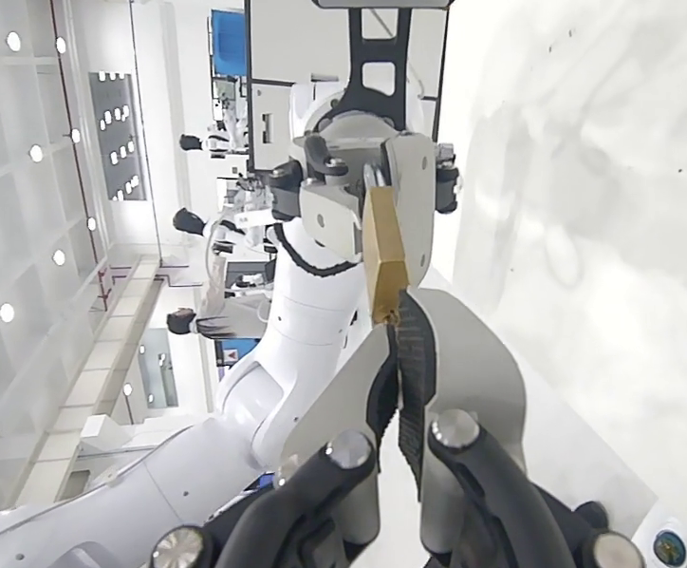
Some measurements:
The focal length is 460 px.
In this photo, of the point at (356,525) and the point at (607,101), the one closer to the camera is the point at (356,525).
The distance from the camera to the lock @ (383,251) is 13.4 cm.
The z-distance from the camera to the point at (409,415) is 11.2 cm.
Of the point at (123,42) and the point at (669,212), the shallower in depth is the point at (669,212).
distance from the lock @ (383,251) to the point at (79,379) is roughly 599.4 cm
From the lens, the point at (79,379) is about 521.6 cm away.
